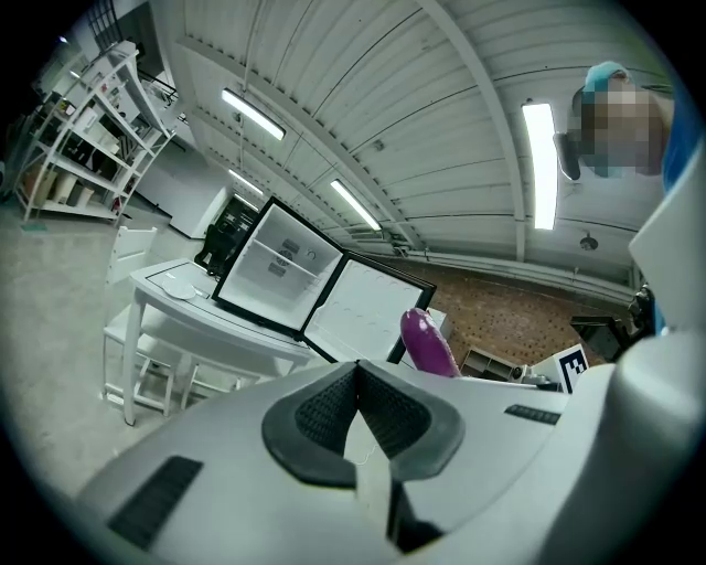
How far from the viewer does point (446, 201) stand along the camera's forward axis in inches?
81.14

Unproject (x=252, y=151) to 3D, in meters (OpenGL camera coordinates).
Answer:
(-2.232, 2.839, -2.758)

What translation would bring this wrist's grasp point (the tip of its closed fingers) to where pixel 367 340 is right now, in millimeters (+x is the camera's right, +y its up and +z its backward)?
(43, -166, -483)

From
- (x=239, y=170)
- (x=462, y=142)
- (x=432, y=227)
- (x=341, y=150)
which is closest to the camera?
(x=462, y=142)

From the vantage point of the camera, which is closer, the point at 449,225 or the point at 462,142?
the point at 462,142

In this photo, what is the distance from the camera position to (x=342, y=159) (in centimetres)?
208.3

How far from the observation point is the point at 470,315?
90.63 inches

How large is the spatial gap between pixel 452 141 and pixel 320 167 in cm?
227.9

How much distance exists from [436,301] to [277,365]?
281.0cm

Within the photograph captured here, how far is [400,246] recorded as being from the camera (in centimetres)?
351.1

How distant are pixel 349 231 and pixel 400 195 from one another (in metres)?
2.095

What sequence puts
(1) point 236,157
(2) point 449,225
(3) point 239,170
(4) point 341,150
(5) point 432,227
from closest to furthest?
1. (4) point 341,150
2. (2) point 449,225
3. (5) point 432,227
4. (1) point 236,157
5. (3) point 239,170

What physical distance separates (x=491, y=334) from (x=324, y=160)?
381.6cm

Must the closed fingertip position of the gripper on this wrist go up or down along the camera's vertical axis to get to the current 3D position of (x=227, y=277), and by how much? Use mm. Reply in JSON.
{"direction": "up", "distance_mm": 67}

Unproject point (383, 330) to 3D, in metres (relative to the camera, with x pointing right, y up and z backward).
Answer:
(0.106, -0.180, -0.588)

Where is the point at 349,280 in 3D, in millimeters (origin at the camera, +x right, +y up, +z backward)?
(-21, 1, -707)

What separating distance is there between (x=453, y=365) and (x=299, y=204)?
5127mm

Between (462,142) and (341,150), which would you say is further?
(341,150)

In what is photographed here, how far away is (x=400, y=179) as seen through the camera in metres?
2.141

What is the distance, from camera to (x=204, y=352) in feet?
1.623

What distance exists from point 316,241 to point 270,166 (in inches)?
147.25

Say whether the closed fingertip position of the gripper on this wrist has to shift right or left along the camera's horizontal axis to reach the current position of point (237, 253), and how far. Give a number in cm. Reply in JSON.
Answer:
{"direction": "left", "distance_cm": 44.4}

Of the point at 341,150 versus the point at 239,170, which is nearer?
the point at 341,150

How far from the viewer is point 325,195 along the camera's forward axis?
11.883ft

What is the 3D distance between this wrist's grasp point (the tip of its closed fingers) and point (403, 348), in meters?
0.495

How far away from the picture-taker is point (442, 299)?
274.2 centimetres

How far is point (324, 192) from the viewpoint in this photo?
11.472ft
